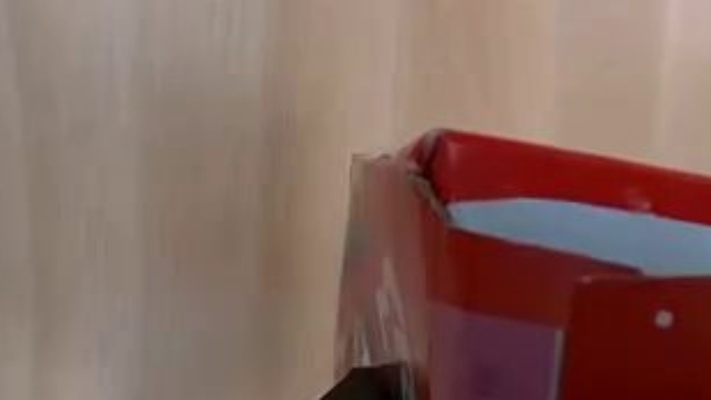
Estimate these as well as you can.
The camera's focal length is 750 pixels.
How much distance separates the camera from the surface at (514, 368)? The camera is 0.058 meters from the surface at (514, 368).
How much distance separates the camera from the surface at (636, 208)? The camera is 0.059 meters from the surface at (636, 208).
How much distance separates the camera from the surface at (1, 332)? The camera is 0.192 meters from the surface at (1, 332).
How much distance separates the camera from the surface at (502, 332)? The camera is 0.059 meters from the surface at (502, 332).
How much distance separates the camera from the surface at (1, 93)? The camera is 0.189 meters from the surface at (1, 93).
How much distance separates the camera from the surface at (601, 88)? The camera is 0.266 meters from the surface at (601, 88).
